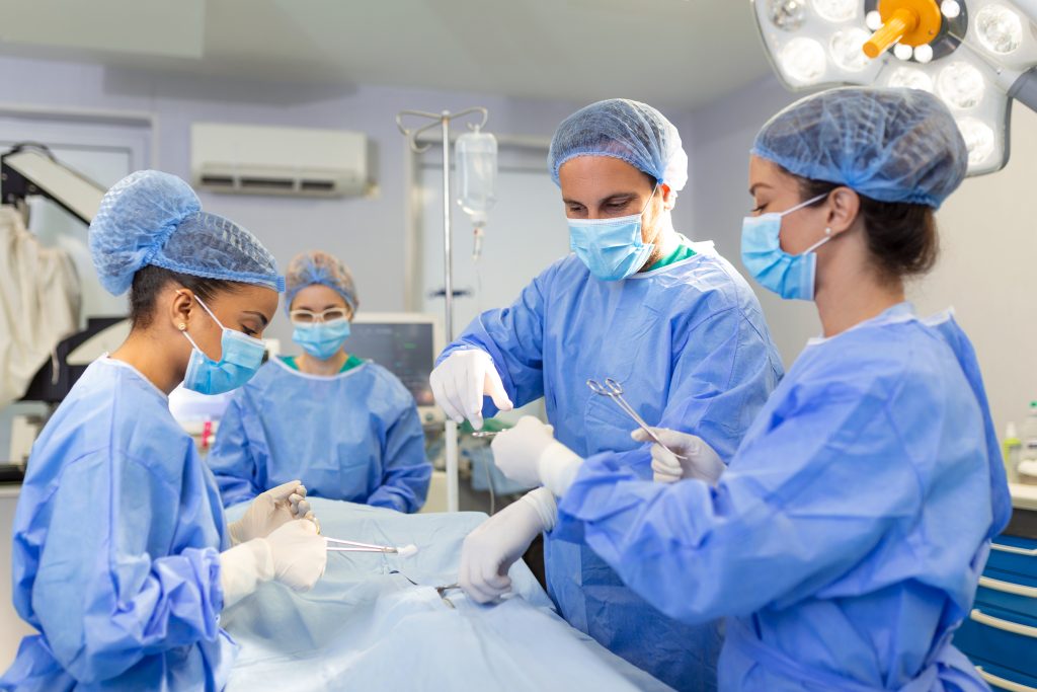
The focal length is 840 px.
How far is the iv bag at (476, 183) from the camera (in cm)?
276.8
